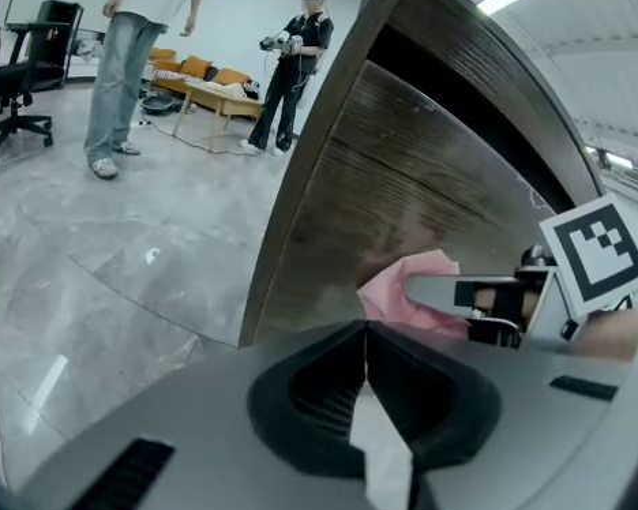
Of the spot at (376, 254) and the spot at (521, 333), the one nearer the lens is the spot at (521, 333).
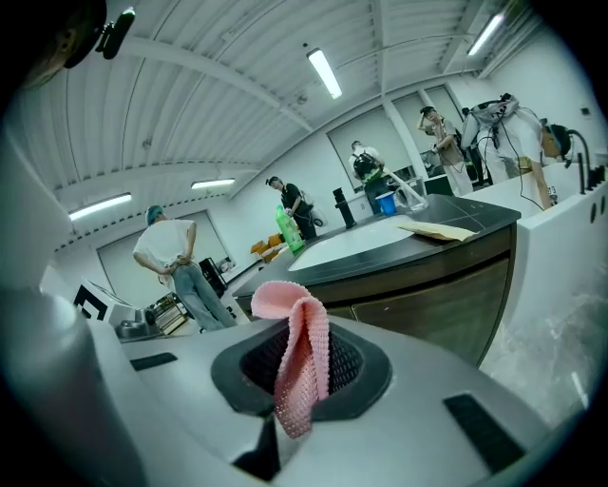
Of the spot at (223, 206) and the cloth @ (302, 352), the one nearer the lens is the cloth @ (302, 352).
